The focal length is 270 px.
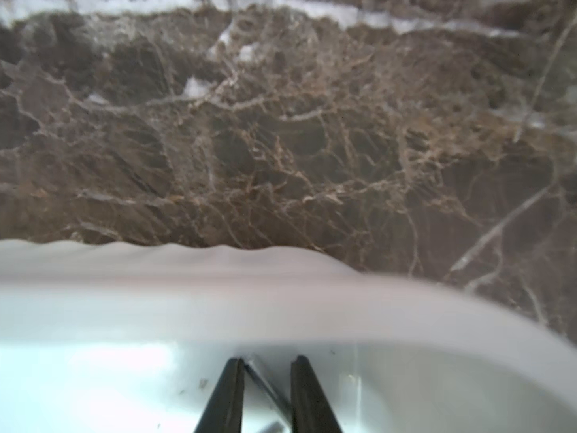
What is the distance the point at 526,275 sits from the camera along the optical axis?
0.354 ft

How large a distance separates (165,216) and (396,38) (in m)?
0.09

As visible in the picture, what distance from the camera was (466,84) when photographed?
0.10 m

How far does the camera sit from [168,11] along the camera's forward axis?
8.1 cm

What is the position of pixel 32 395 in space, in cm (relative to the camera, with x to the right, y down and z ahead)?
(-9.1, 5.9, 8.5)

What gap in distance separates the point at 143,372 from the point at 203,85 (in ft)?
0.31

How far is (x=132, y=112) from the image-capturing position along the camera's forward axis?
83mm

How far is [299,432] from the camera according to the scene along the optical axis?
6.8 centimetres

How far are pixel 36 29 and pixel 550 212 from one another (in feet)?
0.60

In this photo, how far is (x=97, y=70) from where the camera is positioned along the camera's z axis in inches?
3.15

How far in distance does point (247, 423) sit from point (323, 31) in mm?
131

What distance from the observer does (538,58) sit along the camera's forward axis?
9.9cm

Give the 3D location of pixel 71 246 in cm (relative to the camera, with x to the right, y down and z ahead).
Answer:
(-7.4, 0.9, 8.4)

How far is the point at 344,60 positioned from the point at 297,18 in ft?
0.06

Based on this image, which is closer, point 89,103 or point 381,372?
point 89,103

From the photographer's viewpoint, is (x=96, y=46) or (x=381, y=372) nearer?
(x=96, y=46)

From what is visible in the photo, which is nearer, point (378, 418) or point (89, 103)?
point (89, 103)

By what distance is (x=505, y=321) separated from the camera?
10.9 centimetres

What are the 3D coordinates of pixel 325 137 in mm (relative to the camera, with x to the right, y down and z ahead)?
(12, -25, 92)

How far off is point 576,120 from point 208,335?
14.7 cm

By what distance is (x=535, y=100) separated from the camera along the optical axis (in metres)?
0.10
